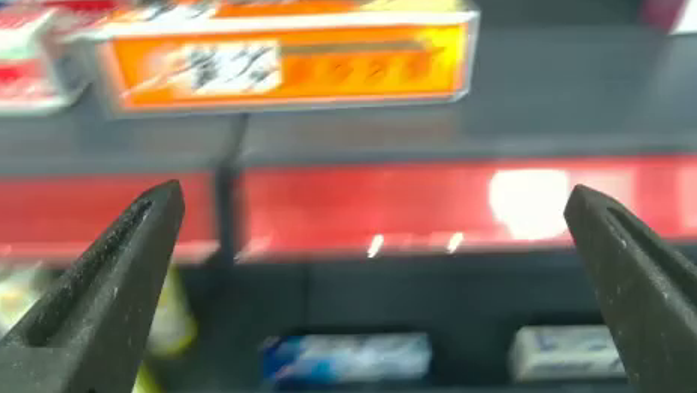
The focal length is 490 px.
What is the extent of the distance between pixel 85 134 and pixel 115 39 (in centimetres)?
5.1

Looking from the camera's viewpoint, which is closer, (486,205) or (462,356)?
(486,205)

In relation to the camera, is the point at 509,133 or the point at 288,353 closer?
the point at 509,133

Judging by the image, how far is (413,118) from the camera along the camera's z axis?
26.0cm

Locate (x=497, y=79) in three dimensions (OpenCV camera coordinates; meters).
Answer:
(0.087, -0.068, 0.294)

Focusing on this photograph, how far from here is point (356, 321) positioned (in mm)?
660

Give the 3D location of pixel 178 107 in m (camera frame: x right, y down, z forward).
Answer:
(-0.094, -0.049, 0.273)

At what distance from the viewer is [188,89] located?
0.269 metres

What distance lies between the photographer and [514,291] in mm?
687

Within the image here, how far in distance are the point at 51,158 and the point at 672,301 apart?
0.827ft

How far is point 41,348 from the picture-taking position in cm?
7.6

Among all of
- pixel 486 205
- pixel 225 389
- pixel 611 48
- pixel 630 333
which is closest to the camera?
pixel 630 333

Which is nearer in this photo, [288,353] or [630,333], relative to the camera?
[630,333]

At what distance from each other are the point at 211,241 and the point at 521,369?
48.9 cm

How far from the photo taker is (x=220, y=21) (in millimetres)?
251

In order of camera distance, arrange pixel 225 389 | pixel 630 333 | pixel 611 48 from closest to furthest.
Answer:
pixel 630 333
pixel 611 48
pixel 225 389

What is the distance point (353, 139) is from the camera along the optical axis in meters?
0.244

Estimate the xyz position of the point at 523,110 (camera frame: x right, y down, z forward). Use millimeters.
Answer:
(94, -46, 270)

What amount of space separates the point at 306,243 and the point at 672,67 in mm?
248

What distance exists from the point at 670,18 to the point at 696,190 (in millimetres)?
168

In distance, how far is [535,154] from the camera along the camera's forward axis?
23.5 centimetres

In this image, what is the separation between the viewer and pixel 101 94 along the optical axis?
0.924ft

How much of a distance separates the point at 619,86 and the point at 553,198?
9.9cm
